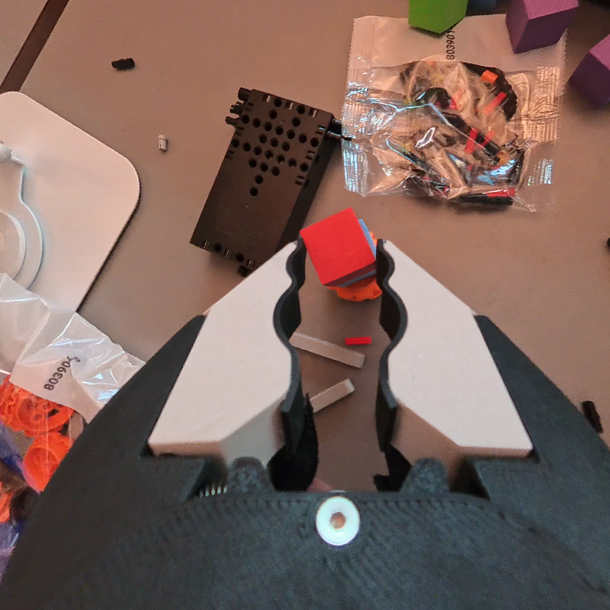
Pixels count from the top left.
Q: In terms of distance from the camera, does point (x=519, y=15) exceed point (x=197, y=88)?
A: No.
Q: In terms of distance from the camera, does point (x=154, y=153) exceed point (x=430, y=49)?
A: Yes.
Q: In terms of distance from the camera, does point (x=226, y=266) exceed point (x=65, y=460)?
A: Yes.
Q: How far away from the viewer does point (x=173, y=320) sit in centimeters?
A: Approx. 25.5 cm.
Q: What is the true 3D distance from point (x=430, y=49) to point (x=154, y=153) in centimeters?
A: Approx. 20.1 cm.
